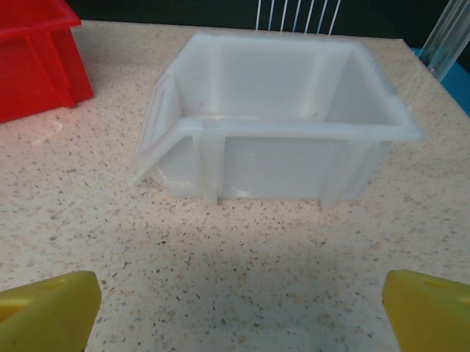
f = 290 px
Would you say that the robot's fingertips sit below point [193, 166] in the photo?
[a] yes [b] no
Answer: a
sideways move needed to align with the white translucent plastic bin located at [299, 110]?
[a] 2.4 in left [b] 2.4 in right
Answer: b
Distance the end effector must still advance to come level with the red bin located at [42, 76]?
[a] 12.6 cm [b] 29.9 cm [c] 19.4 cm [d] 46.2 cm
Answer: c
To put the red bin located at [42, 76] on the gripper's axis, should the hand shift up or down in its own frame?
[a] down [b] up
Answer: b
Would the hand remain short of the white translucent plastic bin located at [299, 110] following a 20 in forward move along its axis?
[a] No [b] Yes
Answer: a
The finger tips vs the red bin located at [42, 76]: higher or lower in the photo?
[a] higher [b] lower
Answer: b
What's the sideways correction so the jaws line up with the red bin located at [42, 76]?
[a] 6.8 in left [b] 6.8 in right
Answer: a
